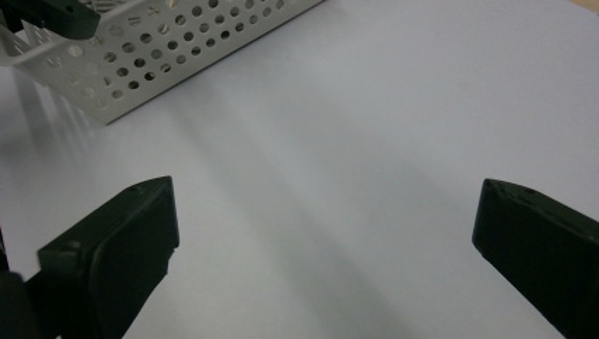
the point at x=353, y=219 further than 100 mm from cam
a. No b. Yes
b

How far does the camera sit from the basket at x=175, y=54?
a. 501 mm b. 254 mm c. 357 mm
b

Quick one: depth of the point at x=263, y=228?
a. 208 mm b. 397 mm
a

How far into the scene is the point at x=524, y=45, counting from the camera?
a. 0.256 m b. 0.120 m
a

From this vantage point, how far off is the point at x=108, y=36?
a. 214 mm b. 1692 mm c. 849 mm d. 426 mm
a

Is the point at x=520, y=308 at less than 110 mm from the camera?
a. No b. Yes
a

